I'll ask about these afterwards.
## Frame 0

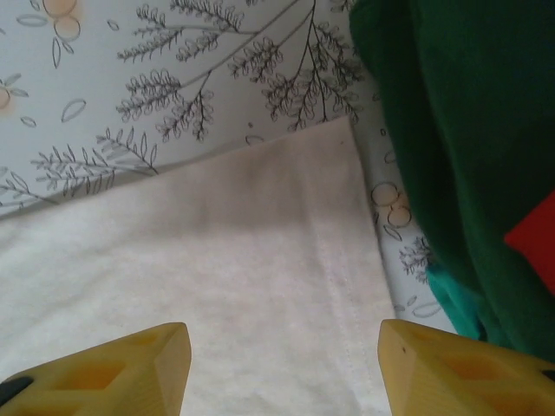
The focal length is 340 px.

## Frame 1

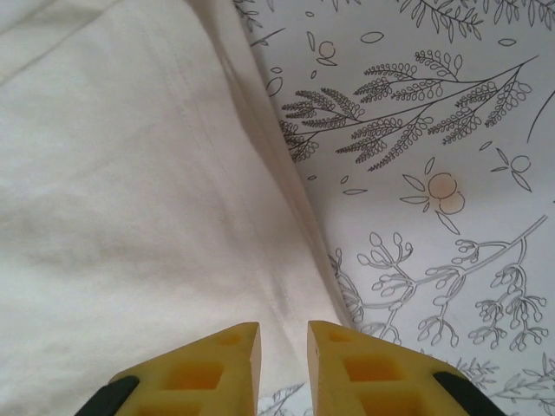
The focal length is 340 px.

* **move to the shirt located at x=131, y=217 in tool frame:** 6.1 centimeters to the left, 1.0 centimeters up and 5.3 centimeters forward
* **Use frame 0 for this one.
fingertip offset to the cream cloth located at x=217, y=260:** 2.4 centimeters to the left, 0.1 centimeters up and 3.7 centimeters forward
